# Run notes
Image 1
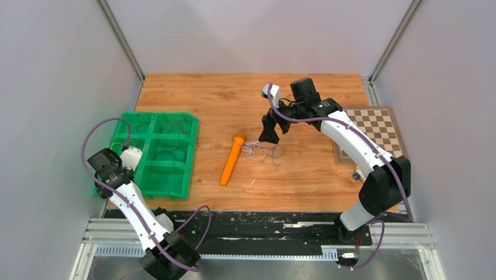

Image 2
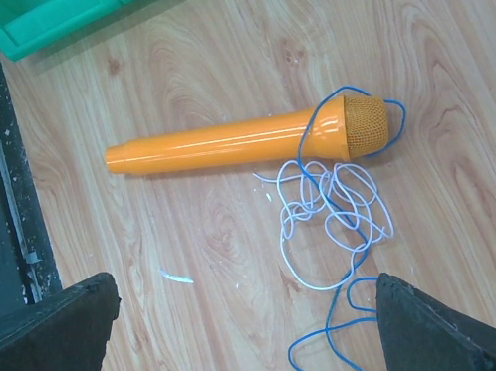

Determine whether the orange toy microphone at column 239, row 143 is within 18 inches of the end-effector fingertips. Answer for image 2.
yes
